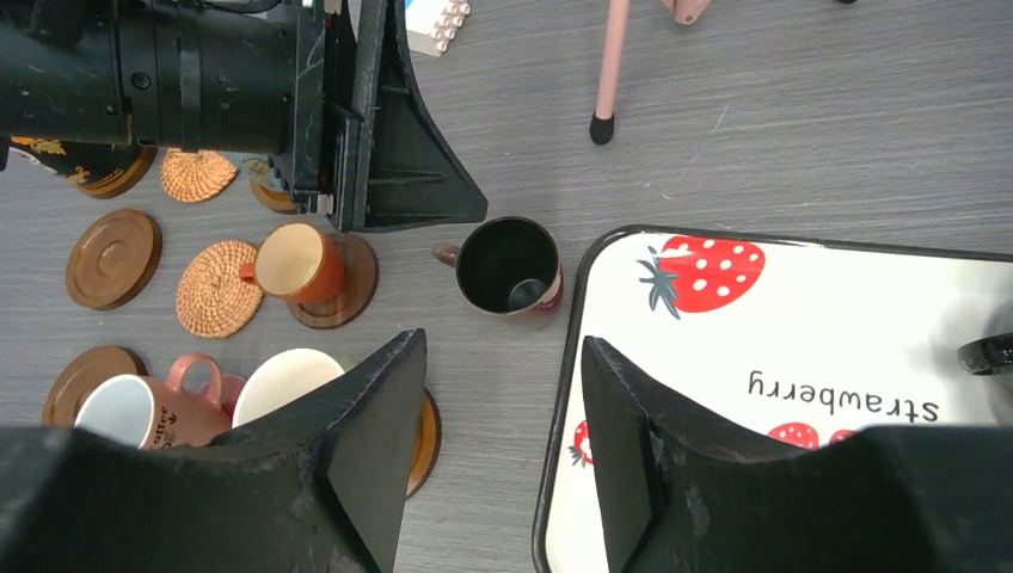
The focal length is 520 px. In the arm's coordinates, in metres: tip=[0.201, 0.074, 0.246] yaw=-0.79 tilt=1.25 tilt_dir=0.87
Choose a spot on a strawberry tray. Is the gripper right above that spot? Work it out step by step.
Strawberry tray: at (803, 333)
Where the gripper would land: (596, 425)
Error right in the image ≈ 0.143 m
Error up in the image ≈ 0.056 m
Image right, in the arm's axes = (cos(yaw), sin(yaw)) = (cos(-0.79), sin(-0.79)) = (0.704, -0.710)
Image up, in the arm's axes = (-sin(yaw), cos(yaw)) = (0.710, 0.704)
Move = error right · image right + error up · image up = 0.143 · (0.704, -0.710) + 0.056 · (0.710, 0.704) = (0.140, -0.062) m
Target = tip + move = (0.201, 0.074) + (0.140, -0.062) = (0.341, 0.012) m
Distance to move = √(0.140² + (-0.062)²) = 0.153 m
Lined up (within 0.02 m)? 0.153 ≥ 0.02, so no
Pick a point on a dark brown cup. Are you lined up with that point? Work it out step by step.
Dark brown cup: at (508, 263)
Where the gripper would land: (596, 425)
Error right in the image ≈ -0.054 m
Error up in the image ≈ 0.112 m
Image right, in the arm's axes = (cos(yaw), sin(yaw)) = (cos(-0.79), sin(-0.79)) = (0.704, -0.710)
Image up, in the arm's axes = (-sin(yaw), cos(yaw)) = (0.710, 0.704)
Move = error right · image right + error up · image up = -0.054 · (0.704, -0.710) + 0.112 · (0.710, 0.704) = (0.042, 0.117) m
Target = tip + move = (0.201, 0.074) + (0.042, 0.117) = (0.243, 0.191) m
Distance to move = √(0.042² + 0.117²) = 0.124 m
Lined up (within 0.02 m)? 0.124 ≥ 0.02, so no
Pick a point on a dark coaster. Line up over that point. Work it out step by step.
Dark coaster: at (321, 315)
Where the gripper would land: (596, 425)
Error right in the image ≈ -0.227 m
Error up in the image ≈ 0.094 m
Image right, in the arm's axes = (cos(yaw), sin(yaw)) = (cos(-0.79), sin(-0.79)) = (0.704, -0.710)
Image up, in the arm's axes = (-sin(yaw), cos(yaw)) = (0.710, 0.704)
Move = error right · image right + error up · image up = -0.227 · (0.704, -0.710) + 0.094 · (0.710, 0.704) = (-0.093, 0.227) m
Target = tip + move = (0.201, 0.074) + (-0.093, 0.227) = (0.108, 0.301) m
Distance to move = √((-0.093)² + 0.227²) = 0.245 m
Lined up already (within 0.02 m)? 0.245 ≥ 0.02, so no
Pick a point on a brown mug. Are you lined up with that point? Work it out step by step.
Brown mug: at (296, 267)
Where the gripper would land: (596, 425)
Error right in the image ≈ -0.216 m
Error up in the image ≈ 0.116 m
Image right, in the arm's axes = (cos(yaw), sin(yaw)) = (cos(-0.79), sin(-0.79)) = (0.704, -0.710)
Image up, in the arm's axes = (-sin(yaw), cos(yaw)) = (0.710, 0.704)
Move = error right · image right + error up · image up = -0.216 · (0.704, -0.710) + 0.116 · (0.710, 0.704) = (-0.070, 0.235) m
Target = tip + move = (0.201, 0.074) + (-0.070, 0.235) = (0.131, 0.309) m
Distance to move = √((-0.070)² + 0.235²) = 0.245 m
Lined up (within 0.02 m)? 0.245 ≥ 0.02, so no
